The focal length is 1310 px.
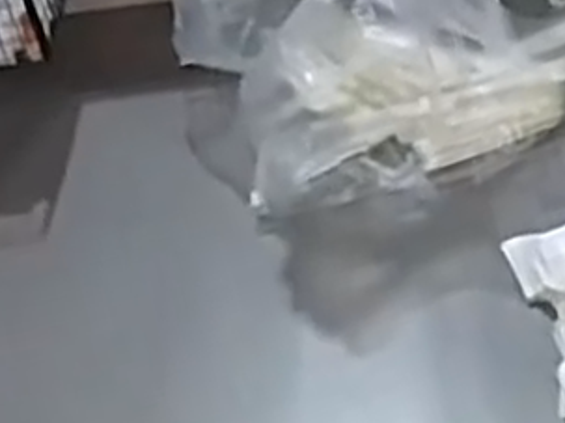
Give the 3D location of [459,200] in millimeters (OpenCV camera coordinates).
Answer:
(102, -6, 747)

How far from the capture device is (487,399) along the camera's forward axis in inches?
25.41

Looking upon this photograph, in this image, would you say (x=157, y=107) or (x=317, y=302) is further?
(x=157, y=107)

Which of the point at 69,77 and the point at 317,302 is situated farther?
the point at 69,77

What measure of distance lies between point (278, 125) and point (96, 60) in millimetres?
167

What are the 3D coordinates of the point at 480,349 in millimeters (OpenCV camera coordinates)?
(101, 70, 666)

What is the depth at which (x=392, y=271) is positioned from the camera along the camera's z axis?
28.06 inches

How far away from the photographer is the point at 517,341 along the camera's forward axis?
0.662 m

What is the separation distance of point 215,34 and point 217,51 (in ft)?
0.039

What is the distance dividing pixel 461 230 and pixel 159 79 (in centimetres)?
25.5

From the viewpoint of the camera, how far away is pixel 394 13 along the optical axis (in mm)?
711

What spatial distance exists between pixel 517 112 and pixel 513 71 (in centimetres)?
2.5

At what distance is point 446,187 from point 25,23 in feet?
0.897

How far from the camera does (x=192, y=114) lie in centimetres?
84.0

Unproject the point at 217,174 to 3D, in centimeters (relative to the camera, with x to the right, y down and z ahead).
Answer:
(-3.9, -2.2, 78.6)

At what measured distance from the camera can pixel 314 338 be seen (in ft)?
2.260

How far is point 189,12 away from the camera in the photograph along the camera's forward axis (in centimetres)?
80.4

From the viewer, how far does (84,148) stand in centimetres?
83.7

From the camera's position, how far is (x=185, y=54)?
84.4cm

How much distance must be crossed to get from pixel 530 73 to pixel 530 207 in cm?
8.9
